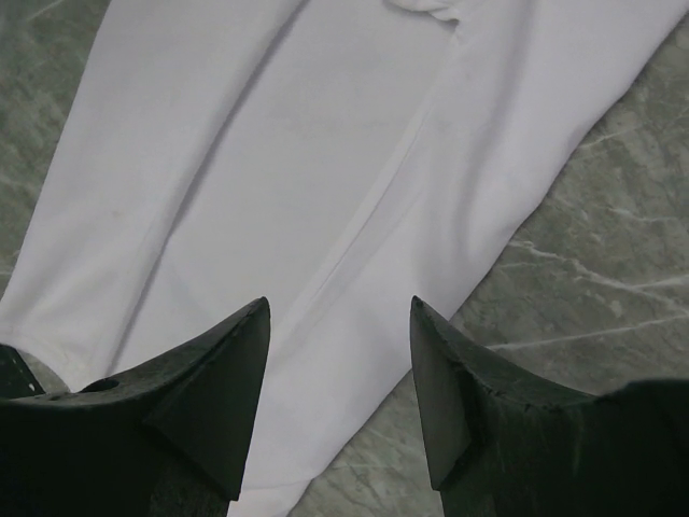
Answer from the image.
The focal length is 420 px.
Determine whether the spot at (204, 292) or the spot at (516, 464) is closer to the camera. the spot at (516, 464)
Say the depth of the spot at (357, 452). 276 mm
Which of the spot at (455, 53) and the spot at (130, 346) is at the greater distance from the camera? the spot at (130, 346)
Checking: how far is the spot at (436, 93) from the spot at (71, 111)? 236 mm
